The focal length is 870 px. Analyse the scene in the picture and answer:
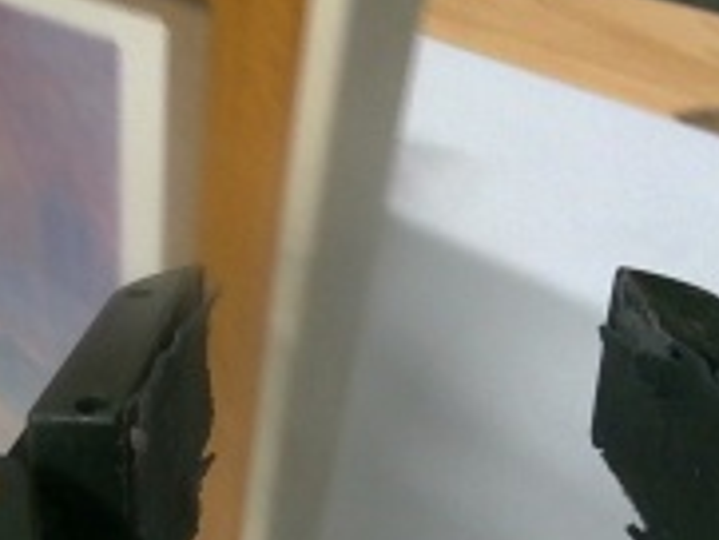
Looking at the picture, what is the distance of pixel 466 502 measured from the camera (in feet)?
0.787

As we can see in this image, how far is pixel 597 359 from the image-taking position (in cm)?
26.8

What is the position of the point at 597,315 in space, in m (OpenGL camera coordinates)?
(0.075, -0.015, -0.278)

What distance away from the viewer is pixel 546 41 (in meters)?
0.405

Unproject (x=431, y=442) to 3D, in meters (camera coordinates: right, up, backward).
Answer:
(0.021, -0.051, -0.253)

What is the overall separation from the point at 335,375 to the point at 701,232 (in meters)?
0.198

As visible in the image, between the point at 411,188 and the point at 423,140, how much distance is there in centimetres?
2.7

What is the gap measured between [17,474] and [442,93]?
30.9cm

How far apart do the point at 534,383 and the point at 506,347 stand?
0.051 ft

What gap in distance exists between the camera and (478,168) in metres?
0.327

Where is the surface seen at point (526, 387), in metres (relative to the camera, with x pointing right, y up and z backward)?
(0.050, -0.036, -0.263)

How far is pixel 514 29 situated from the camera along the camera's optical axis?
0.413 metres

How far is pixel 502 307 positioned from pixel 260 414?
159 mm

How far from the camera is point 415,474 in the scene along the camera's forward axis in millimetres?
247

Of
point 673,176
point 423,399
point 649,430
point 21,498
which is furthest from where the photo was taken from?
point 673,176

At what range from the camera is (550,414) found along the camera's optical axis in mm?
256

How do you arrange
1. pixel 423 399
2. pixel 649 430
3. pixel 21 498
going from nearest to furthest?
pixel 21 498 < pixel 649 430 < pixel 423 399

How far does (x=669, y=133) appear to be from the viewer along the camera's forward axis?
33.0 centimetres

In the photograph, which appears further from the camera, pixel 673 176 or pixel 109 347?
pixel 673 176

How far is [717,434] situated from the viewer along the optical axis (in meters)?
0.079

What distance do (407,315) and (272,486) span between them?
147 millimetres

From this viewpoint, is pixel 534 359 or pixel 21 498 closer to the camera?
pixel 21 498

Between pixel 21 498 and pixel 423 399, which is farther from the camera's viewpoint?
pixel 423 399
